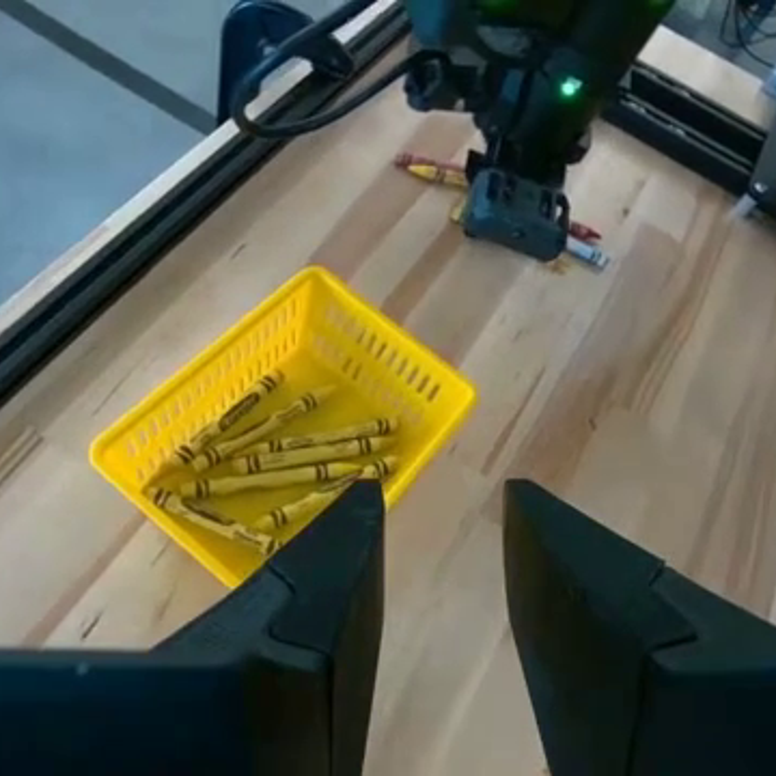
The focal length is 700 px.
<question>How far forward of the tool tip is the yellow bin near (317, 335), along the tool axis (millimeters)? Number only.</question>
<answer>283</answer>
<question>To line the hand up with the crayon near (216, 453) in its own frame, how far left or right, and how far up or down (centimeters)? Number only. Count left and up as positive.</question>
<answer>[10, -9]</answer>
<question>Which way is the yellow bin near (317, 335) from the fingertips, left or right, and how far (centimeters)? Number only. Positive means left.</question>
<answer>5</answer>
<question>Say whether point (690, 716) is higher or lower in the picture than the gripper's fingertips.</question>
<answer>lower</answer>
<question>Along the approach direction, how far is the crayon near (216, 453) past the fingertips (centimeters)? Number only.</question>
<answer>23</answer>
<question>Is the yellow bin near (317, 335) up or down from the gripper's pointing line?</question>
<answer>down</answer>
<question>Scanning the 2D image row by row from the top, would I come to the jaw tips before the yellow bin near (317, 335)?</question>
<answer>no</answer>
